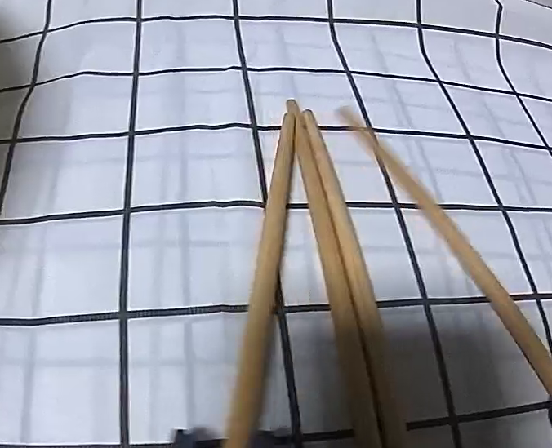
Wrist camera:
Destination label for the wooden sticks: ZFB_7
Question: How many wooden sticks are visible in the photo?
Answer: Four

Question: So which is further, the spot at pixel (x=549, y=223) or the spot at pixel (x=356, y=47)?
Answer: spot at pixel (x=356, y=47)

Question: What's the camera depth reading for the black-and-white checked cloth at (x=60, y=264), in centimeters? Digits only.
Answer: 14.8

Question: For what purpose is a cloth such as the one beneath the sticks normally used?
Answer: Covering a surface such as a table

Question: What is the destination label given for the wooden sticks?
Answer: ZFB_7

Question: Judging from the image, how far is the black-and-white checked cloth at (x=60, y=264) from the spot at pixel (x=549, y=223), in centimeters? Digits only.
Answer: 18.6

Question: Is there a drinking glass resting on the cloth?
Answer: No, there is not.

